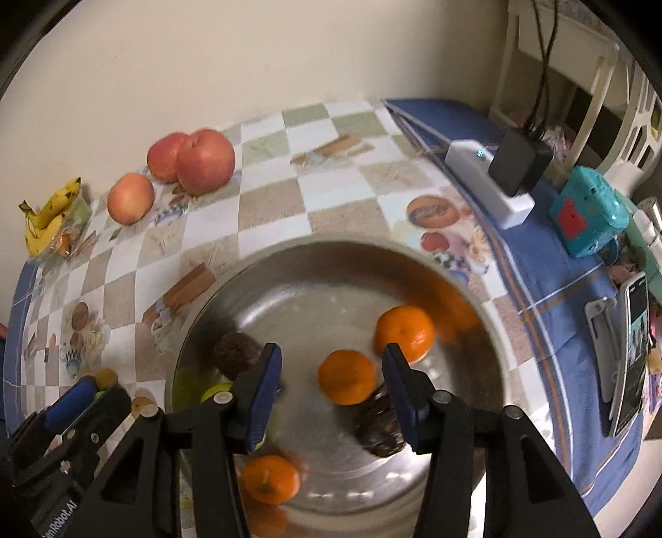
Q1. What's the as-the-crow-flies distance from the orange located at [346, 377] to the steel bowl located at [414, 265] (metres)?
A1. 0.089 m

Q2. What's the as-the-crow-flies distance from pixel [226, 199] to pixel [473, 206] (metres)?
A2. 0.263 m

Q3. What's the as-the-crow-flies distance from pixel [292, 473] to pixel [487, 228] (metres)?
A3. 0.256 m

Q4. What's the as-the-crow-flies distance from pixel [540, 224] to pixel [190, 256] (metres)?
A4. 0.380 m

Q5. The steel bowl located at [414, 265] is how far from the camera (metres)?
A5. 0.172 m

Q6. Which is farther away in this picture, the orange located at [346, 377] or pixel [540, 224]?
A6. Pixel [540, 224]

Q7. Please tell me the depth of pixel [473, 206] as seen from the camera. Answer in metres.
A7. 0.218 m

